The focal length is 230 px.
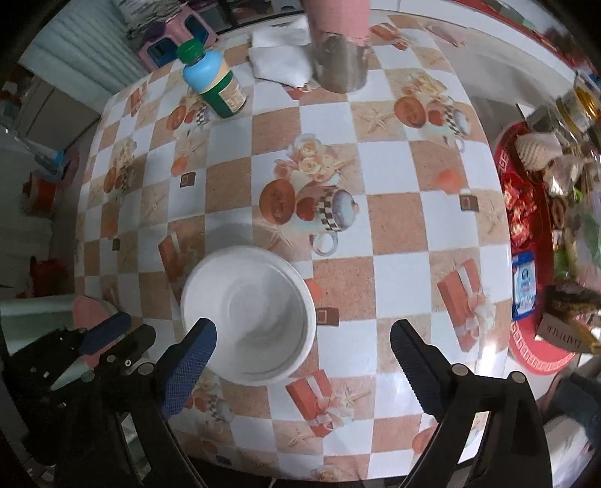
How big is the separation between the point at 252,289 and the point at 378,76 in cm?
31.8

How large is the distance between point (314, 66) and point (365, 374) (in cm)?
36.9

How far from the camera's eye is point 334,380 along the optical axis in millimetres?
224

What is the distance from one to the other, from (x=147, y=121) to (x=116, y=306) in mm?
322

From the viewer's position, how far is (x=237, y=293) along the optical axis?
0.243 metres

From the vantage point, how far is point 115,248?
0.283m

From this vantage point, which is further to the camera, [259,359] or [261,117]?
[261,117]

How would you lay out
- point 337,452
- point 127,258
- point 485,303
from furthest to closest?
point 127,258 > point 337,452 > point 485,303

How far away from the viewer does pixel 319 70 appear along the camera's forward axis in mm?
215

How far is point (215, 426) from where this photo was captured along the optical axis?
0.796 feet

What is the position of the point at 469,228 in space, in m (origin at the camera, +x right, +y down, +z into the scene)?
(0.180, -0.030, 0.202)

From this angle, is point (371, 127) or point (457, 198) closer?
point (457, 198)

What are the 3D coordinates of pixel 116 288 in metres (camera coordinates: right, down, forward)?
(-0.298, 0.051, 0.279)

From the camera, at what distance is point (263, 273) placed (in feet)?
0.790

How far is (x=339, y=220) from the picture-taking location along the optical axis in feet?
0.760

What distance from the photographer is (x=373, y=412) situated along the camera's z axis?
0.214 m

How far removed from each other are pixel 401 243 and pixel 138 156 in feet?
1.343
